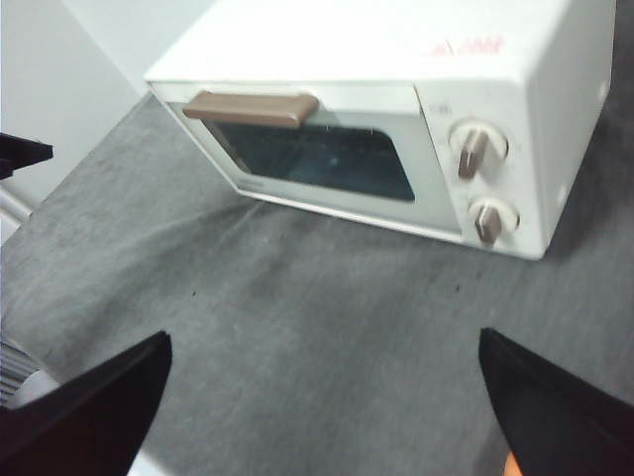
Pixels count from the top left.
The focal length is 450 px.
1. Before grasping the cream-white oven seen at column 437, row 119, should you move the gripper right? Yes or no?
yes
2. For pointing straight at the cream-white oven seen at column 437, row 119, is the needed shift up or down in the camera frame?
up
3. What's the approach distance from the fingertips to the cream-white oven seen at column 437, row 119? No need to be exact.
around 18 cm
